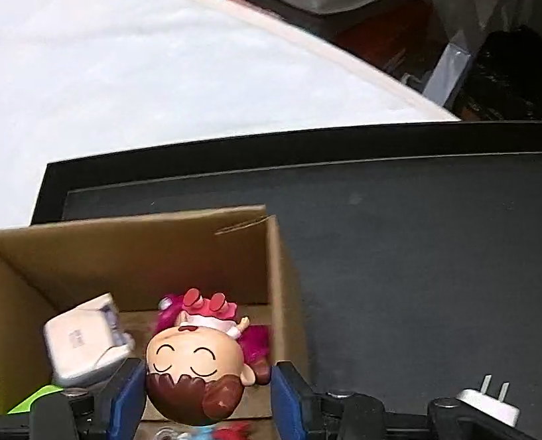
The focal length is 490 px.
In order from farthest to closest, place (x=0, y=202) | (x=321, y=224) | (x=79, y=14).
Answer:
(x=79, y=14) > (x=0, y=202) > (x=321, y=224)

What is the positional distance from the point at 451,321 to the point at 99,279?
207 millimetres

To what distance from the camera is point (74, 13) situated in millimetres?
506

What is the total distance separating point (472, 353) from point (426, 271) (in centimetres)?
5.9

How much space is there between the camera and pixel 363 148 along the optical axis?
0.338 m

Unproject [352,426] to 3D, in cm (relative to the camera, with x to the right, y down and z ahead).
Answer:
(1.5, 3.6, 8.1)

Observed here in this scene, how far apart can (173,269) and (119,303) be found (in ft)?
0.168

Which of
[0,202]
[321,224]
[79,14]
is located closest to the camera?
[321,224]

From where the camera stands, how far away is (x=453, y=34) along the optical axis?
24.15 inches

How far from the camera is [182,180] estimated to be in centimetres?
35.0

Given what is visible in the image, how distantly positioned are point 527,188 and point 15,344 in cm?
34.8

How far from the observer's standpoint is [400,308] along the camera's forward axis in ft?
0.948

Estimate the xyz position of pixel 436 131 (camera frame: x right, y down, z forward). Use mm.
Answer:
(116, -62, 327)

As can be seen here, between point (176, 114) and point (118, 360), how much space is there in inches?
8.94

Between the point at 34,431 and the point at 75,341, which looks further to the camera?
the point at 75,341

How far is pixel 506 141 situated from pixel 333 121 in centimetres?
13.3

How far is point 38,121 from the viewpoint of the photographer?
1.339ft

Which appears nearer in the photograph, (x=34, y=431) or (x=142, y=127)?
(x=34, y=431)

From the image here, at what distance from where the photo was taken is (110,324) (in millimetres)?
243

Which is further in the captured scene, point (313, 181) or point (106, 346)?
point (313, 181)

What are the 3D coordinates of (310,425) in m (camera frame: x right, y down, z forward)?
(0.009, 0.040, 0.092)

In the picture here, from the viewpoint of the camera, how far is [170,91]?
410 mm

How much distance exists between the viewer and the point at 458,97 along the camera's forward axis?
0.706 m
